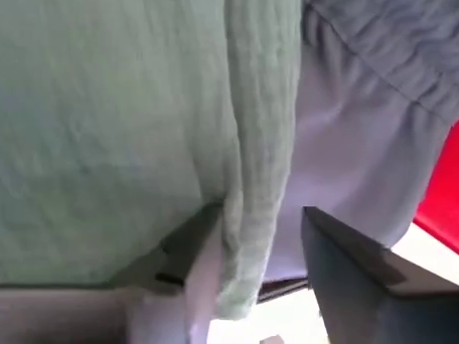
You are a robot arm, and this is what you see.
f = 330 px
- tool-frame move to the cloth at pixel (410, 41): 5.8 centimetres to the right, 5.6 centimetres up and 3.5 centimetres forward
